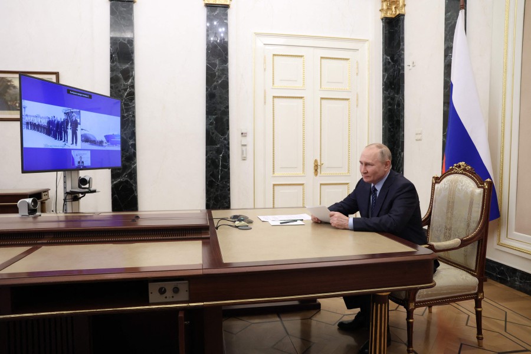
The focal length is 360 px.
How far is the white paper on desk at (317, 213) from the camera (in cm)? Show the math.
Edge pixels: (308, 211), (330, 211)
Actual size ≈ 12.8 cm
Apparent size = 330 − 308 = 22 px
Depth = focal length × actual size / apparent size = 360 × 12.8 / 22 = 209.5 cm
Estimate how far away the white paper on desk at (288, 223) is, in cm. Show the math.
Edge pixels: (269, 223), (303, 222)
Actual size ≈ 20.2 cm
Apparent size = √((303 − 269)² + (223 − 222)²) = 34 px
Depth = focal length × actual size / apparent size = 360 × 20.2 / 34 = 213.9 cm
